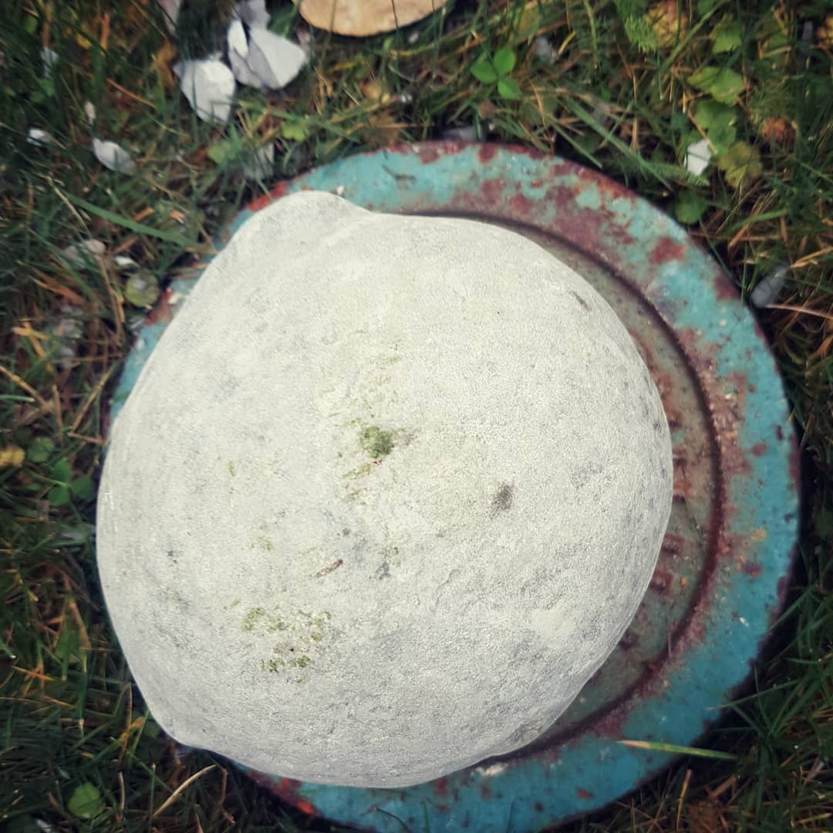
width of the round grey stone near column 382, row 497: 14.5 cm
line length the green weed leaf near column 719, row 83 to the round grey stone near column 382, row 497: 21.5 cm
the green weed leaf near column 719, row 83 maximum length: 1.9 cm
